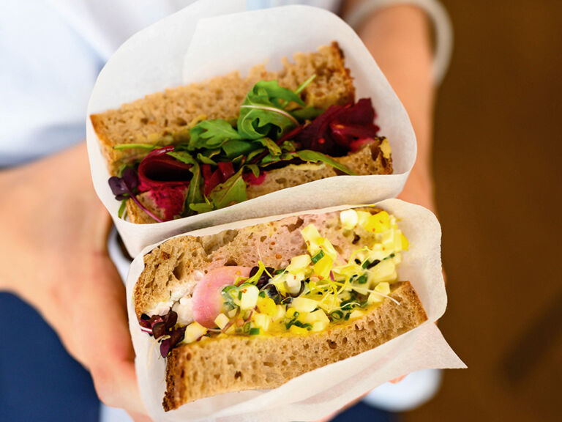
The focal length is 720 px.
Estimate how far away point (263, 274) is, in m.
0.289
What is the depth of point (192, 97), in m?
0.322
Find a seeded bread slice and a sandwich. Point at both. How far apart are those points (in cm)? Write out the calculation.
Seeded bread slice: pixel (283, 352), depth ≈ 28.8 cm
Sandwich: pixel (239, 138), depth ≈ 30.5 cm
Difference in the image plane ≈ 8.9 cm
Depth difference = 30.5 - 28.8 = 1.7 cm
Straight-line distance = √(difference in the image plane² + depth difference²) = √(8.9² + 1.7²) = 9.1 cm
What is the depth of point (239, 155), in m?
0.305
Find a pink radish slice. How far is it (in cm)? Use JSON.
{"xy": [212, 293], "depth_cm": 28.5}
